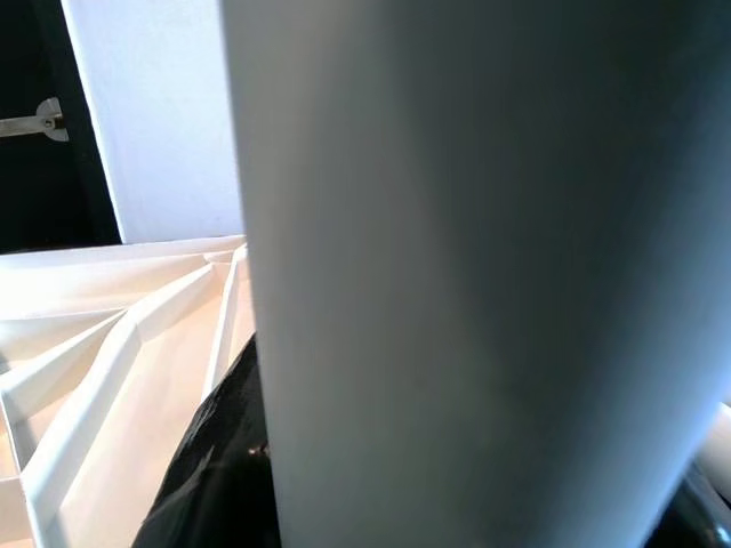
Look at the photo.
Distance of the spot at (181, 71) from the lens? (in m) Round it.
0.61 meters.
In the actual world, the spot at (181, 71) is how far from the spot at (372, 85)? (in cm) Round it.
64 centimeters.
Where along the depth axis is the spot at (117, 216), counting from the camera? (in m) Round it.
0.65 meters.
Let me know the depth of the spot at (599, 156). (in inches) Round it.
2 inches.
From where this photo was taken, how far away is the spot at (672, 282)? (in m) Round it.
0.05 meters.
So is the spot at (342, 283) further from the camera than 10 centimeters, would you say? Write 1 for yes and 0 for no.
0
